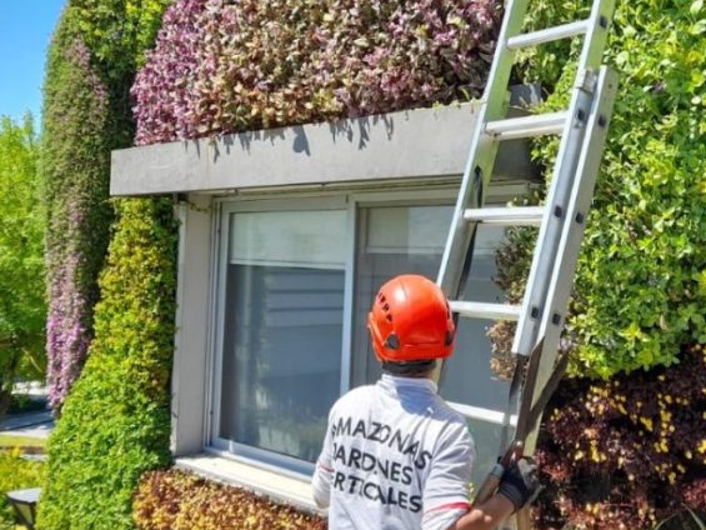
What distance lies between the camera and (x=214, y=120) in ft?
18.9

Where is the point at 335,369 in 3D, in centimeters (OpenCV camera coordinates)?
(-10, 65, 551)

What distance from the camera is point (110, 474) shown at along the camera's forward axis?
21.3 feet

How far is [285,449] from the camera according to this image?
231 inches

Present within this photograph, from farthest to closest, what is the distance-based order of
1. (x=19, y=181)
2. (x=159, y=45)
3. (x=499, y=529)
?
(x=19, y=181) → (x=159, y=45) → (x=499, y=529)

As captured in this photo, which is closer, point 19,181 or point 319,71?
point 319,71

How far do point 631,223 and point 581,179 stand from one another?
46cm

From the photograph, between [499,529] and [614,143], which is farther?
[614,143]

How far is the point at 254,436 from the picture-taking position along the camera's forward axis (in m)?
6.16

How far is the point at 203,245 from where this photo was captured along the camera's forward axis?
6412 mm

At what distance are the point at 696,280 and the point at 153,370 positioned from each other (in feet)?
13.9

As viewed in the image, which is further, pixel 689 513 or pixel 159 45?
pixel 159 45

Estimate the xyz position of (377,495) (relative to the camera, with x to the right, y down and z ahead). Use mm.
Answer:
(78, 690, 2629)

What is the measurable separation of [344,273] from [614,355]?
2.32m

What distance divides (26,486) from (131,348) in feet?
13.5

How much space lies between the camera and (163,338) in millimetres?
6396

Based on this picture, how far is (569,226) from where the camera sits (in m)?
2.94

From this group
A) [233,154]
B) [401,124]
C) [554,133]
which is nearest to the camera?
[554,133]

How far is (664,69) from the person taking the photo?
322cm

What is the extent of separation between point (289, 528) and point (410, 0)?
3.02 m

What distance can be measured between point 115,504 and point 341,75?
140 inches

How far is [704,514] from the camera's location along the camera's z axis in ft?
11.1

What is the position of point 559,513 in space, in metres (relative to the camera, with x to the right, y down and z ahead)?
(0.94, 1.13, 3.90)
